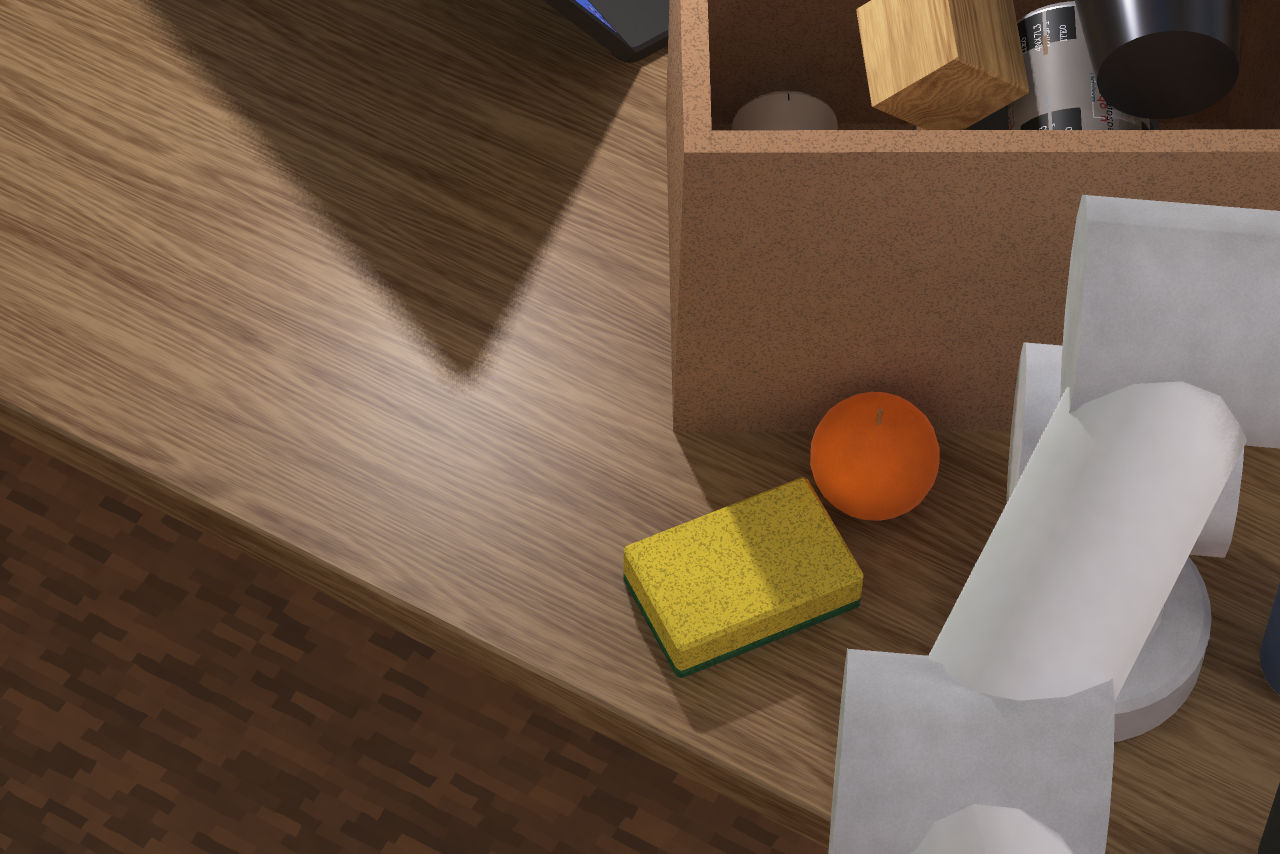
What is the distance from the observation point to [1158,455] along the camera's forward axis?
4.369ft

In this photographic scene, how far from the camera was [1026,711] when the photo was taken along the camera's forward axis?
131.7cm

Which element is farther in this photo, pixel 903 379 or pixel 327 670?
pixel 327 670

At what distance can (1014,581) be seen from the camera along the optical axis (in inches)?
52.44

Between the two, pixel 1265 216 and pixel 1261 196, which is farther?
pixel 1261 196

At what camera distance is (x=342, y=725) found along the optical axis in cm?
247.3

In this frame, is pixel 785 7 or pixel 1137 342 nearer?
pixel 1137 342

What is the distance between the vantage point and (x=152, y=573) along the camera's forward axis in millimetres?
2535

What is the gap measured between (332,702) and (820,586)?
777 mm

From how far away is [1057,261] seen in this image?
1.736 metres

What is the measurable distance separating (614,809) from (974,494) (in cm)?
67.2

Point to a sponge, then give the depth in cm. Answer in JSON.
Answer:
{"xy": [742, 577], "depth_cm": 176.9}

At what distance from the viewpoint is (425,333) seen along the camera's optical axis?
1878mm

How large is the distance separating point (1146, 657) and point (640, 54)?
0.442 meters

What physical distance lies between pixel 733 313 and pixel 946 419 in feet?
0.455

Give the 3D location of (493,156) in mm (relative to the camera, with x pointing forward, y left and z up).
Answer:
(1940, 75, 138)

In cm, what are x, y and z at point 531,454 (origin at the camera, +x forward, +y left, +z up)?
(183.9, 5.2, -1.3)

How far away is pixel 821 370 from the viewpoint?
1.806 m
